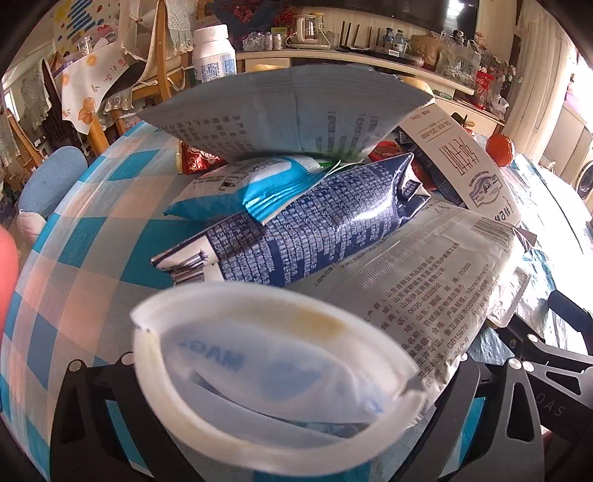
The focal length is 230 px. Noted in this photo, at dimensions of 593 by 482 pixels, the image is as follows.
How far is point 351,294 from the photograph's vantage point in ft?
0.267

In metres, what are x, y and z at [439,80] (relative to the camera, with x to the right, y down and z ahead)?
(0.807, -0.942, 0.856)

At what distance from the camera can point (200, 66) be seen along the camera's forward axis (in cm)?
17.8

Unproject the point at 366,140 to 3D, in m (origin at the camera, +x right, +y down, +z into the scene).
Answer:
(0.024, -0.037, 0.073)

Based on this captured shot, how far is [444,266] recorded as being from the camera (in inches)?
3.25

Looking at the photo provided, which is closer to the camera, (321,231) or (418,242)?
(321,231)

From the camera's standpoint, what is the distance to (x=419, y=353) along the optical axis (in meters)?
0.063

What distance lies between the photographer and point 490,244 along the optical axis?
86 mm

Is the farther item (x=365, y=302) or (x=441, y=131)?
(x=441, y=131)

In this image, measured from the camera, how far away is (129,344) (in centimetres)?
9.7

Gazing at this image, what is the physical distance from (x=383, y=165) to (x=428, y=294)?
0.057m

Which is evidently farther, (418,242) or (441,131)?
(441,131)

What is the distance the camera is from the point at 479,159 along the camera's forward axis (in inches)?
5.18

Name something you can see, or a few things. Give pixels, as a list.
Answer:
- squashed yogurt cup (274, 375)

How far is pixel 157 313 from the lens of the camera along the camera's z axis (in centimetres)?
6.7

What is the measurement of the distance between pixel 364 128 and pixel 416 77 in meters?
1.412

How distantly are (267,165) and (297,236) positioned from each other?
0.106 feet

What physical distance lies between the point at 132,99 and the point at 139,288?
134.6cm
